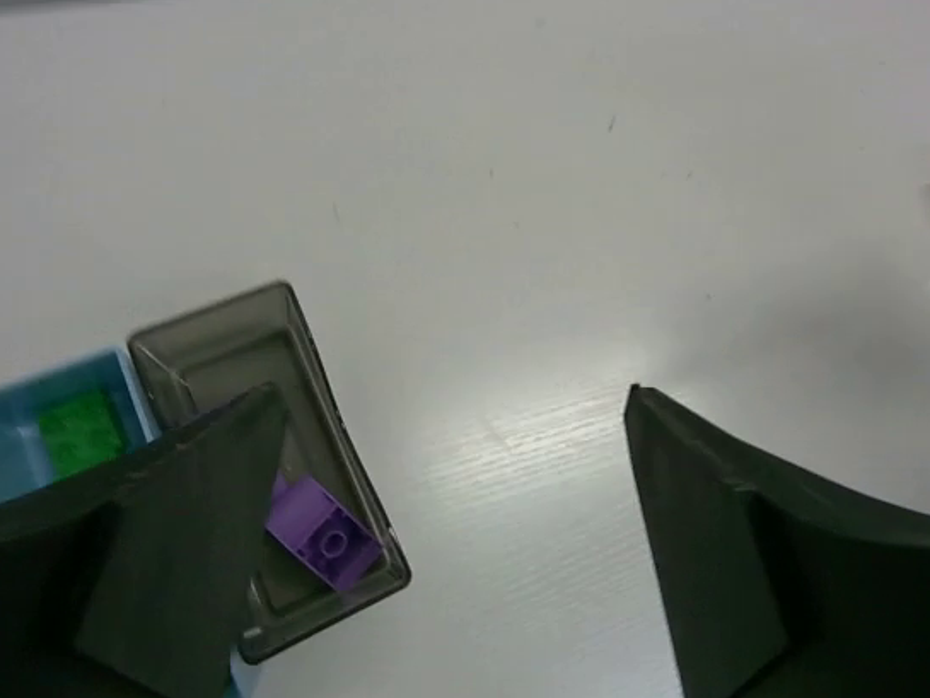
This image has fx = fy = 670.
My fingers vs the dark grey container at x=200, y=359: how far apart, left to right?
Left by 15.0 centimeters.
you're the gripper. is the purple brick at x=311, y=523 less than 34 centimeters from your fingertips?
Yes.
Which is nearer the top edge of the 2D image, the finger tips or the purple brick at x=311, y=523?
The finger tips.
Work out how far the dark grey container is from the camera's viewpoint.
37.2 centimeters.
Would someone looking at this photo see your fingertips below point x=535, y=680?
No.
